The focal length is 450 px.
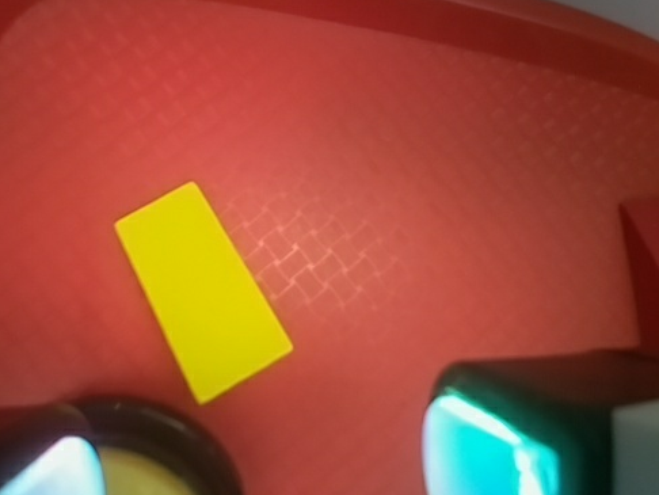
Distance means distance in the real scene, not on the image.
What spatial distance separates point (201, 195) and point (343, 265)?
54 mm

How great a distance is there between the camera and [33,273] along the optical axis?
0.425ft

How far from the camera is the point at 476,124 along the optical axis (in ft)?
0.577

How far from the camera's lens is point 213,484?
0.119 m

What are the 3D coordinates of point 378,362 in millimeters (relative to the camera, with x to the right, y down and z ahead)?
(17, 40, 156)

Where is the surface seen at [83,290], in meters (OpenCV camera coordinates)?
(-0.078, 0.013, 0.133)

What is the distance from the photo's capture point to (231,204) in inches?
5.84

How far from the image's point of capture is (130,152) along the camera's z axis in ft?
0.464

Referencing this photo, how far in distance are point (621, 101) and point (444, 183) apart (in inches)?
3.69

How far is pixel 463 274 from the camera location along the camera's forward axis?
168 millimetres

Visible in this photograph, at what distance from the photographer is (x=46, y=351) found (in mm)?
128

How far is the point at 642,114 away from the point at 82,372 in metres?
0.242

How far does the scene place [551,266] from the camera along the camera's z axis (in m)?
0.178

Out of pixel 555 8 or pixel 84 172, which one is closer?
pixel 84 172

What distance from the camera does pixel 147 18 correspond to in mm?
147

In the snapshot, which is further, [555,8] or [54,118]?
[555,8]

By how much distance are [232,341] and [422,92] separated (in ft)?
0.374

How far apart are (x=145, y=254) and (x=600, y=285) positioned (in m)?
0.171

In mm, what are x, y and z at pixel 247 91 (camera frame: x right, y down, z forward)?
(-28, -54, 154)

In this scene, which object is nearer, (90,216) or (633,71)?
(90,216)

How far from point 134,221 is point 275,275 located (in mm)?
49
